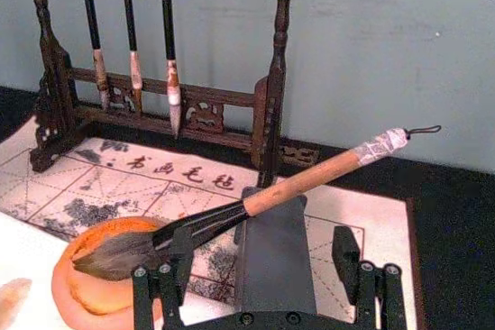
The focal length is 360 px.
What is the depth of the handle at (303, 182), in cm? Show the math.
Physical span ≈ 11.5 cm
Edge pixels: (245, 210), (406, 134)
Apparent span = √((406 − 245)² + (210 − 134)²) = 178 px
Depth = focal length × physical span ÷ apparent span = 360 × 11.5 ÷ 178 = 23.3 cm
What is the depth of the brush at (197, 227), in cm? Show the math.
Physical span ≈ 23.7 cm
Edge pixels: (83, 272), (395, 151)
Apparent span = √((395 − 83)² + (272 − 151)²) = 335 px
Depth = focal length × physical span ÷ apparent span = 360 × 23.7 ÷ 335 = 25.5 cm
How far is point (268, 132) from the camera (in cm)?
32.6
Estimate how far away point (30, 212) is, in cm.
34.4
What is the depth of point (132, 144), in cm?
45.1
